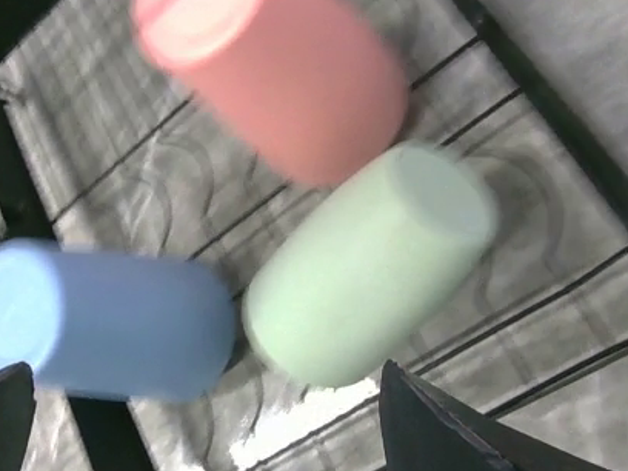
### What's the depth of the dish rack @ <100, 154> in this frame? Answer in a sentence.
The dish rack appears at a camera distance of 444 mm.

### What is the projected distance from the fingertips to the pale green cup @ <374, 262> along the approach direction? Answer in a sentence.
Along the tool axis, the pale green cup @ <374, 262> sits beyond the tool tip by 87 mm.

### How much do the fingers need to go left or right to get in line with the blue cup @ <108, 325>? Answer in a sentence.
With respect to the gripper tips, the lateral displacement of the blue cup @ <108, 325> is 46 mm left.

### How much more forward travel do the fingers need to be level with the pink cup @ <237, 17>? Answer in a sentence.
Projected onto the approach axis, the distance from the fingertips to the pink cup @ <237, 17> comes to 130 mm.

### am i left of the dish rack
Yes or no?
No

### Report the distance the blue cup @ <108, 325> lies ahead of the fingertips along the gripper's heading. Answer in a sentence.
The forward offset of the blue cup @ <108, 325> from the gripper's fingertips along the gripper's axis is 80 mm.

